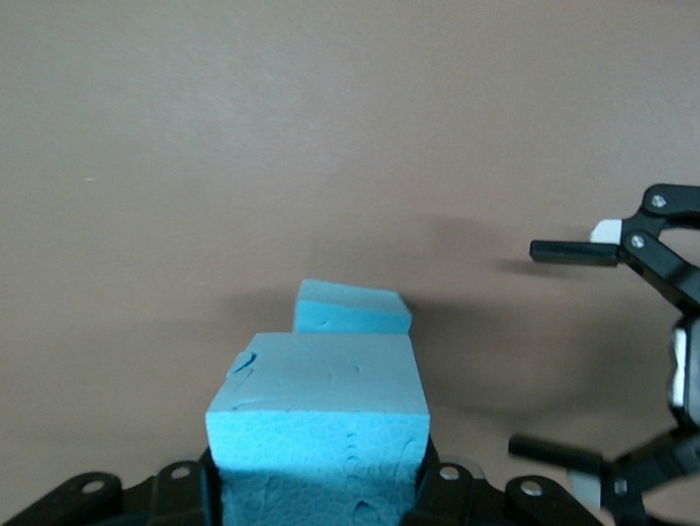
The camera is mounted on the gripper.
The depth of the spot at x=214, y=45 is 25.2 cm.
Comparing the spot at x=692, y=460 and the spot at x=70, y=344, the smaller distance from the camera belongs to the spot at x=692, y=460.
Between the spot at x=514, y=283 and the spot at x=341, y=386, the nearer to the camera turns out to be the spot at x=341, y=386.
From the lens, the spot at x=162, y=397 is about 27.9 cm away.
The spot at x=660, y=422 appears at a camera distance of 30.1 cm.
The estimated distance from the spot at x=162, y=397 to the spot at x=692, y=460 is 27.3 cm.
